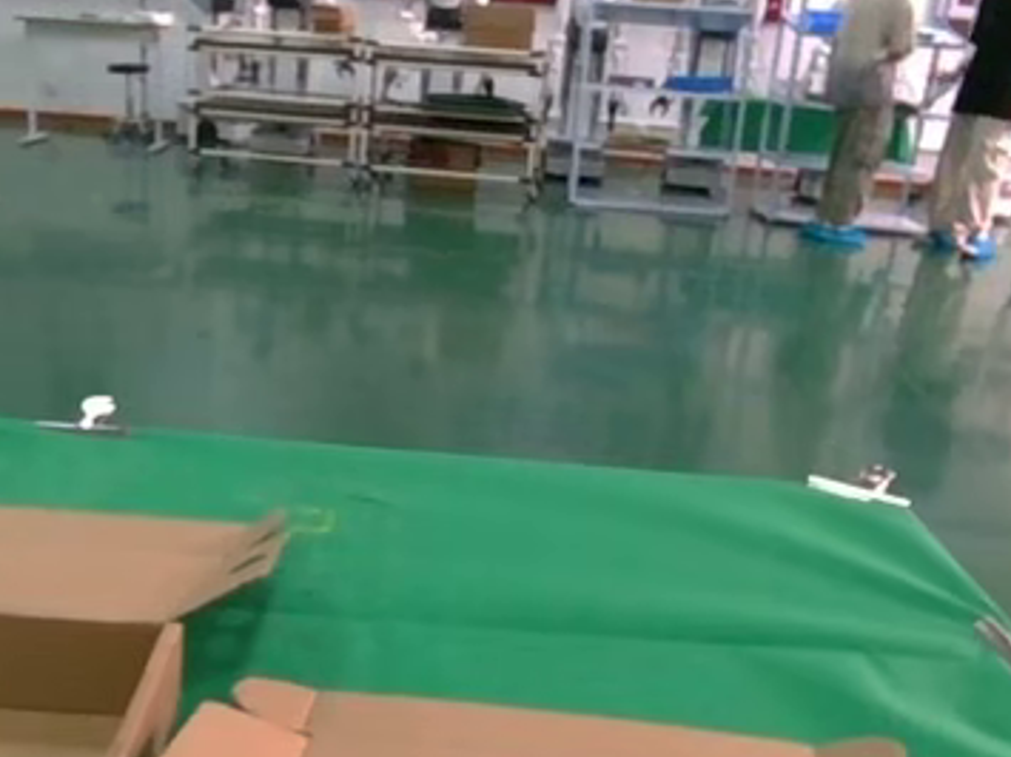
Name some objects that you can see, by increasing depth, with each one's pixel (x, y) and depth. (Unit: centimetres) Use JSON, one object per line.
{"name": "metal binder clip", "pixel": [98, 416], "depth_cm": 91.7}
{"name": "white desk", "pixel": [143, 27], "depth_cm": 643.7}
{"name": "black stool", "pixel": [138, 126], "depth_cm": 666.4}

